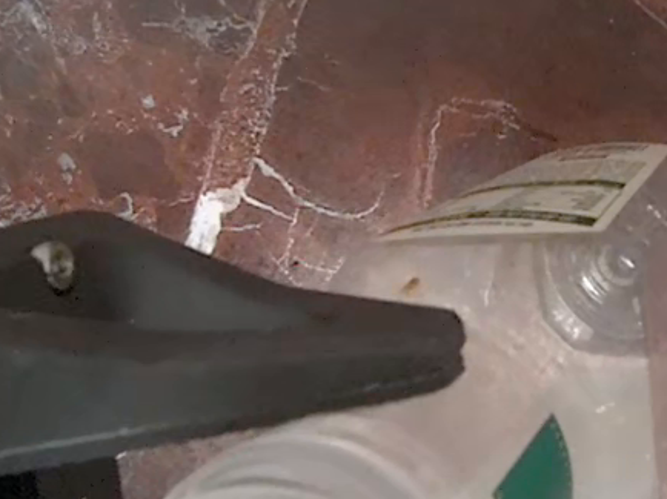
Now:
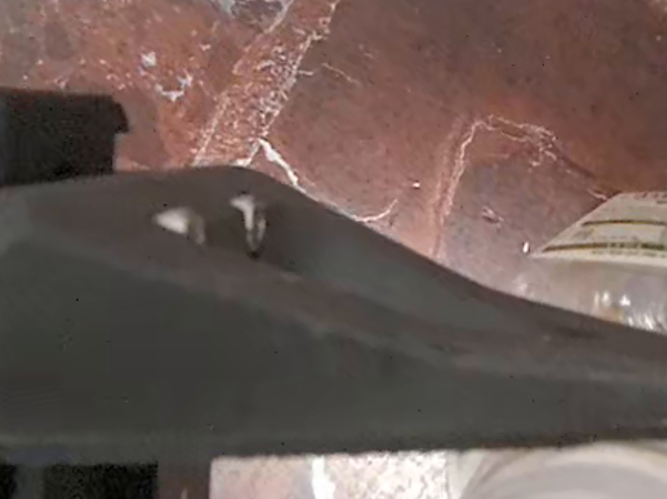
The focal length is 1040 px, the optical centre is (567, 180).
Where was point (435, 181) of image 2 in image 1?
[414, 169]
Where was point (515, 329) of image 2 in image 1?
[264, 323]
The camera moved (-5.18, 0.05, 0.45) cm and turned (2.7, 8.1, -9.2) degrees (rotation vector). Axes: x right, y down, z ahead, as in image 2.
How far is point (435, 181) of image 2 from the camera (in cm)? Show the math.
In image 1: (414, 169)
Lens distortion: small
Corrected for the turn = (414, 169) rotated by (-2.7, -8.1, 9.2) degrees = (260, 181)
Disparity in x = 260 - 435 = -175 px
Pixels from centre = 260 - 567 = -307 px
Depth = (focal length · move right - pixels from centre · move ahead) / disparity = (1040 · (-5.18) - (-307) · 0.45) / (-175) = (-5387.2 - (-138.15)) / (-175) = -5249.05 / (-175) = 30.0 cm
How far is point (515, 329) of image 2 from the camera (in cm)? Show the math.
In image 1: (264, 323)
Lens distortion: small, but non-square pixels can throw off triangulation
Depth by eye ≈ 12.1 cm
